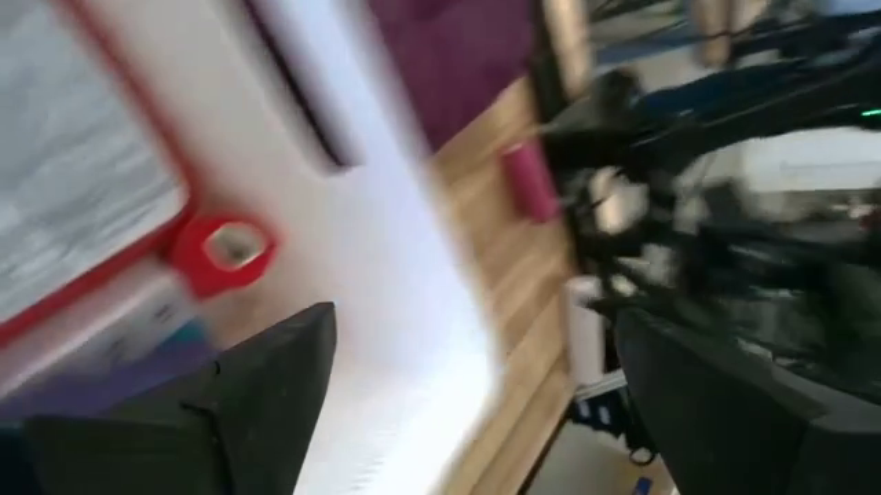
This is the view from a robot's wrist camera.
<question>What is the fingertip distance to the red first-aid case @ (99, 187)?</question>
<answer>It measures 0.188 m.</answer>
